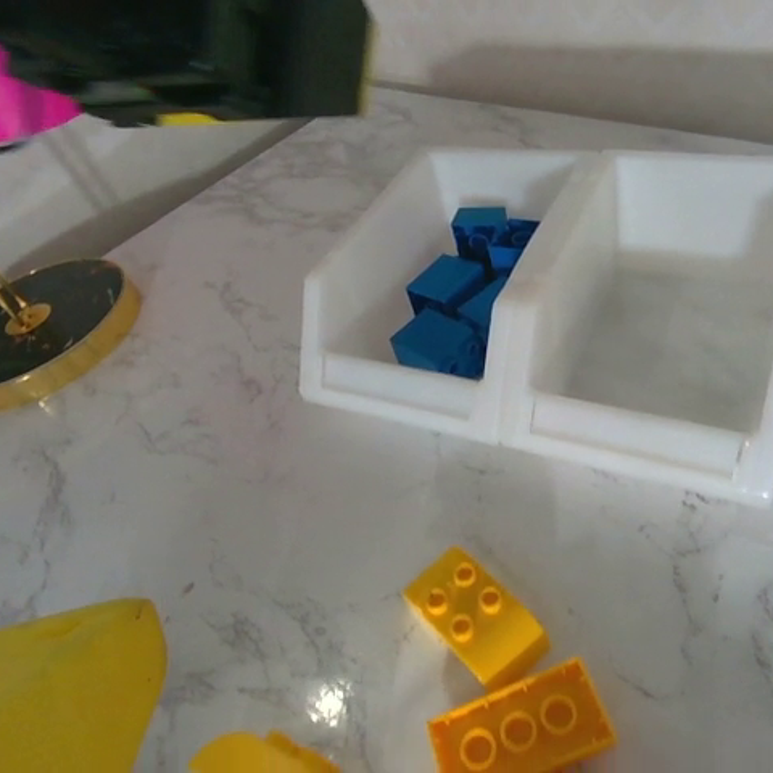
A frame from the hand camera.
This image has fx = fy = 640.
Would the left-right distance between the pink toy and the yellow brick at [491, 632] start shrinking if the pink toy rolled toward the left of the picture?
no
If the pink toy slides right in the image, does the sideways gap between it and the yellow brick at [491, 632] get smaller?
yes
